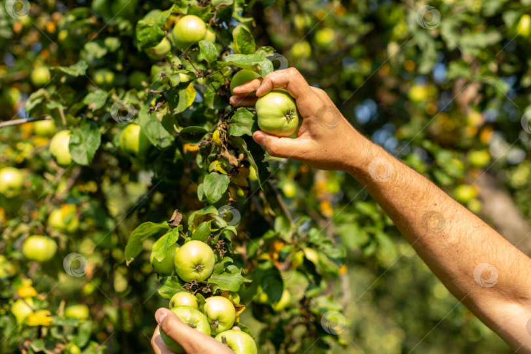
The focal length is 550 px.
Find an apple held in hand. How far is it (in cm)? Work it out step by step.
Pixel: (277, 113)
Edges: (268, 93), (288, 136)
Span in the image = √((288 - 268)² + (136 - 93)²) = 47 px
True span ≈ 6.2 cm
Distance = focal length · true span / span in the image = 550 · 6.2 / 47 = 72.6 cm
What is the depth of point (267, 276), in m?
0.953
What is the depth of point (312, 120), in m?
0.744
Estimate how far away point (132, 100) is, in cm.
93.9
